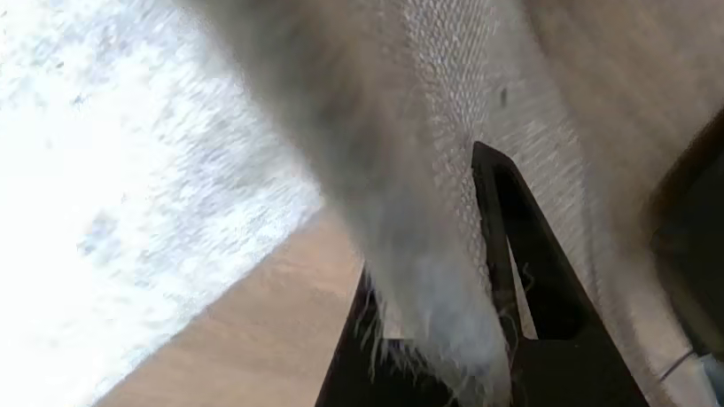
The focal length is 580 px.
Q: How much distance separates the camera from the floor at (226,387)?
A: 23.7 inches
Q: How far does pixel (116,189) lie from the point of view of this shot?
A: 14.6 inches
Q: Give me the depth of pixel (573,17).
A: 14.5 inches
